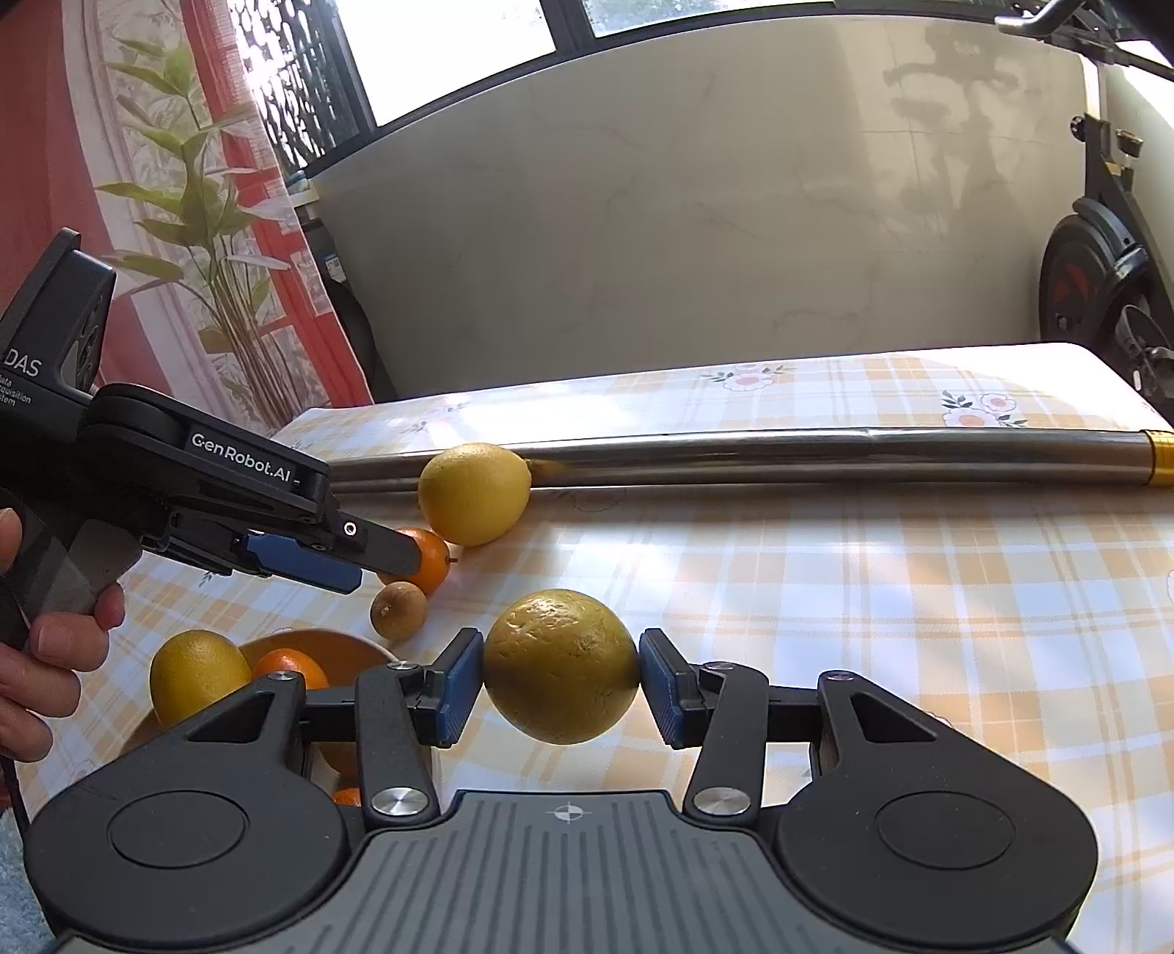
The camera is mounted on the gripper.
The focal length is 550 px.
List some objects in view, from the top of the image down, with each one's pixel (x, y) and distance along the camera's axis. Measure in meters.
metal pole: [1031, 456], 0.198 m
small brown round fruit: [399, 610], 0.246 m
brown bowl: [342, 657], 0.227 m

